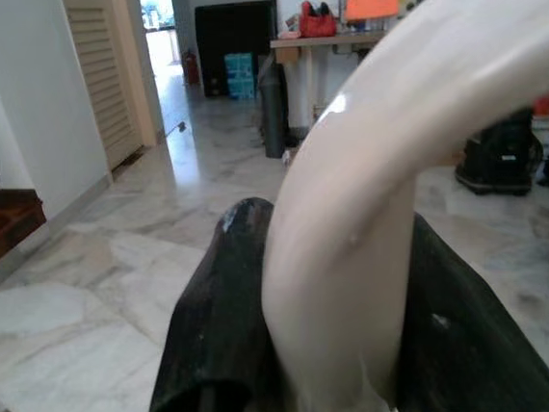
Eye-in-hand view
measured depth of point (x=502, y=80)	5.3cm.
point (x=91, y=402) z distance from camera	96.8cm.
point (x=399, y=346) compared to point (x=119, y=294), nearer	Point (x=399, y=346).
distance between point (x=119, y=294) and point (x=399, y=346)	140.1cm.
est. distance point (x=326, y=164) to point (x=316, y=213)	0.8cm.
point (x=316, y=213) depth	6.2cm.
